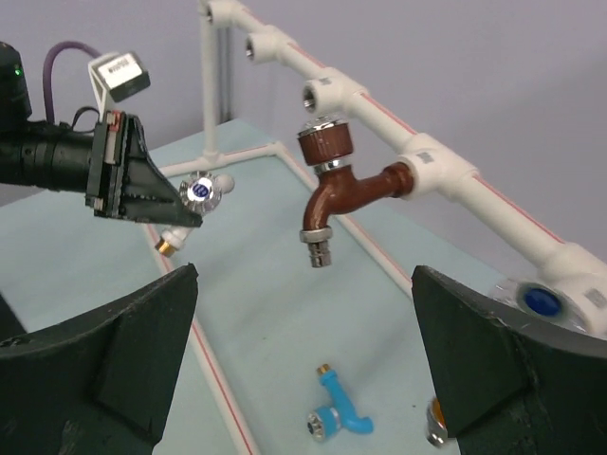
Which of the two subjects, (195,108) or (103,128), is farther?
(195,108)

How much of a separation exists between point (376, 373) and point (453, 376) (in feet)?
1.621

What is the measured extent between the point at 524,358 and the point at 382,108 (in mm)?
316

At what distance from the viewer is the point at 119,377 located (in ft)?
0.288

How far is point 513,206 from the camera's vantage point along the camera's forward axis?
263 millimetres

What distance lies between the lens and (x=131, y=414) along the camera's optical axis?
0.094 m

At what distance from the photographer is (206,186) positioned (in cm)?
37.6

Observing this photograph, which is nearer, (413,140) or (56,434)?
(56,434)

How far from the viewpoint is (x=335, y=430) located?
481 millimetres

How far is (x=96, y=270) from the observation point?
0.650m

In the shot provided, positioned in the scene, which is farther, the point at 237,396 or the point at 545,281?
the point at 237,396

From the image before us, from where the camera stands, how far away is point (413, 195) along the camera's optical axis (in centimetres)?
29.5

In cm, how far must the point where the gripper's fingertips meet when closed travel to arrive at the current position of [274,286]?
52.6

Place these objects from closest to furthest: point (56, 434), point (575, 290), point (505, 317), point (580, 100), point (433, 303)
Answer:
point (56, 434), point (505, 317), point (433, 303), point (575, 290), point (580, 100)

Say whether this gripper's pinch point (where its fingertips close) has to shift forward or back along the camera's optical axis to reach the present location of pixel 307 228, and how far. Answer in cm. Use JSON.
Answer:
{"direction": "forward", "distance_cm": 11.3}

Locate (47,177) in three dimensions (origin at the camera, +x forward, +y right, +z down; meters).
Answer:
(0.333, -0.236, -0.048)

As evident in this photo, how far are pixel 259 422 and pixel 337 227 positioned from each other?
41.6 cm

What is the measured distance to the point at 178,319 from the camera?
0.127 metres

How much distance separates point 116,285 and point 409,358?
0.504m

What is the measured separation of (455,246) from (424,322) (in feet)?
2.310

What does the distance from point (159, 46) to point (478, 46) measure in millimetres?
694

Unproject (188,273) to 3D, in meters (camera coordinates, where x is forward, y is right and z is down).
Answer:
(0.138, -0.045, 0.016)

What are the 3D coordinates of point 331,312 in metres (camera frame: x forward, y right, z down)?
(0.638, 0.040, 0.141)

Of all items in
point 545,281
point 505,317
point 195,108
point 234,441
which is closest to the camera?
point 505,317

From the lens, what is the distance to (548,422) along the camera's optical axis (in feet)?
0.221

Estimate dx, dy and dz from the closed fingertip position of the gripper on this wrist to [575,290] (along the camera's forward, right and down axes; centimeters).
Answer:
(6.3, 15.6, 1.8)

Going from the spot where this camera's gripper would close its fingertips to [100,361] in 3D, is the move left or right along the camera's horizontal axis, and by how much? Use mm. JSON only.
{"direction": "left", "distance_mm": 44}
